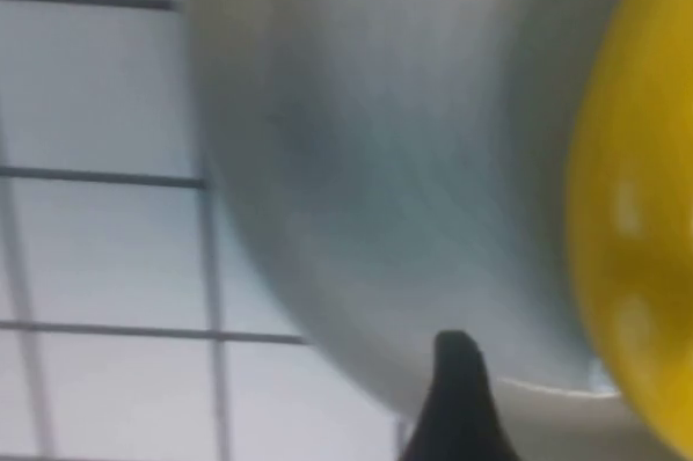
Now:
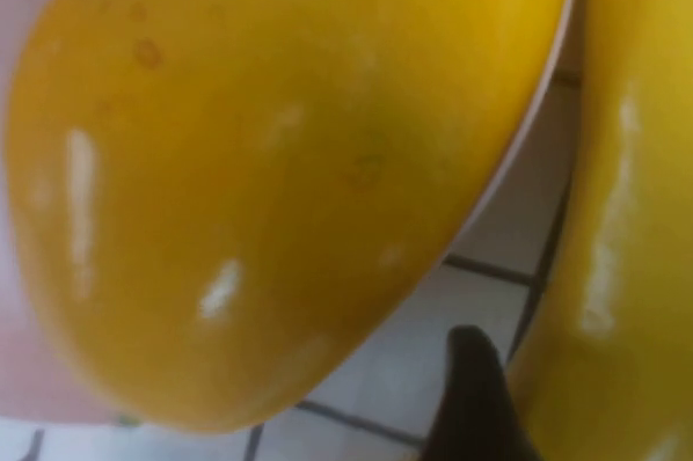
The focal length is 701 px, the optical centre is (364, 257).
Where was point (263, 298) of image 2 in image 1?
out of view
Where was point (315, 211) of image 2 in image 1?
out of view
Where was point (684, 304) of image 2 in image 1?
out of view
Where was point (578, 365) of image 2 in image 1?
out of view
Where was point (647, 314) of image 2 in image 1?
out of view
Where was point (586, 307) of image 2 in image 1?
out of view
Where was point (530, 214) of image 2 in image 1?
out of view
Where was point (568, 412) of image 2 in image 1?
out of view
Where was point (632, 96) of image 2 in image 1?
out of view
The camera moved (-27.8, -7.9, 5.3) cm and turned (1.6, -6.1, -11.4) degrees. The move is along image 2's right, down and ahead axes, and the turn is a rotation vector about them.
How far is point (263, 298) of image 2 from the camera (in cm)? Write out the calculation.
Match in image 1: out of view, so can't triangulate
Depth ≈ 8.9 cm
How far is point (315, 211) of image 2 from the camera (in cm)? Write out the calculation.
Match in image 1: out of view, so can't triangulate
Depth ≈ 8.6 cm
